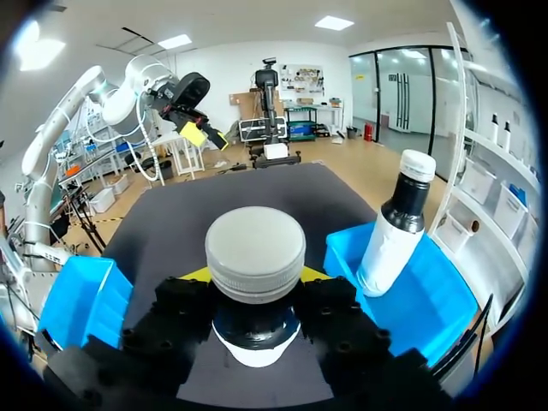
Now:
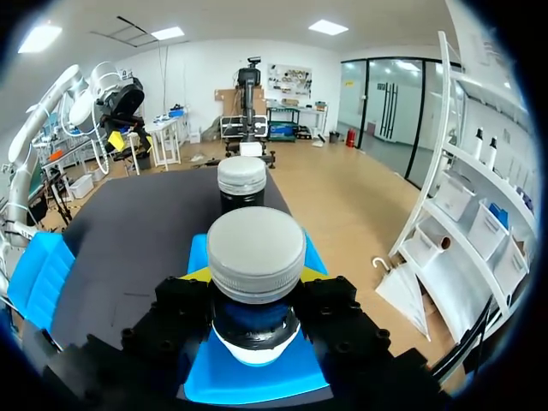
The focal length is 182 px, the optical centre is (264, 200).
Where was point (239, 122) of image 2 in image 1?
[259, 124]
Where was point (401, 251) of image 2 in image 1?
[433, 238]
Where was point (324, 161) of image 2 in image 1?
[347, 157]
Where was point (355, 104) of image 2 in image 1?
[369, 98]
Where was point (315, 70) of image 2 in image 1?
[325, 67]
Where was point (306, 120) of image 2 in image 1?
[322, 117]
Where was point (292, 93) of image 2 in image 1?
[306, 92]
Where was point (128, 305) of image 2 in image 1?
hidden
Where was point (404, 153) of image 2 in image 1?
[421, 143]
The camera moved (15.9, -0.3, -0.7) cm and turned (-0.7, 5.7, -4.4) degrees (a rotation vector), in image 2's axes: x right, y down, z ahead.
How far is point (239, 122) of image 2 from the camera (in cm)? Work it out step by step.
In image 1: (259, 124)
Lens distortion: too large to triangulate
Depth by eye ≈ 328.7 cm
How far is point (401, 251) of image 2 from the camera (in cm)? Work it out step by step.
In image 1: (433, 238)
Lens distortion: too large to triangulate
Depth by eye ≈ 104.3 cm
